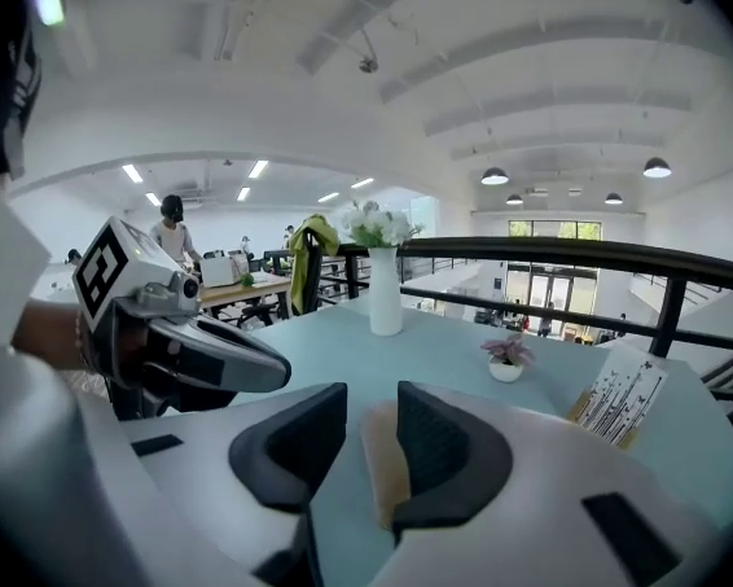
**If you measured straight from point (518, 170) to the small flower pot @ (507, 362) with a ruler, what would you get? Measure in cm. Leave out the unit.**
587

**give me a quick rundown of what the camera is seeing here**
A gripper's two dark-padded jaws reach over a pale blue-green table holding a vase of white flowers, a small potted plant and a white item with black print. A second gripper device with a square black-and-white marker is on the left, held by a hand. Behind the table are a black railing and a bright white open office with people and desks.

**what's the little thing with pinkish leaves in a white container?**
a small potted plant

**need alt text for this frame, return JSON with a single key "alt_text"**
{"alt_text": "Wide-angle view from a gripper over a table in a bright white office, with a black railing behind"}

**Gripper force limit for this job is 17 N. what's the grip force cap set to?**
17 N

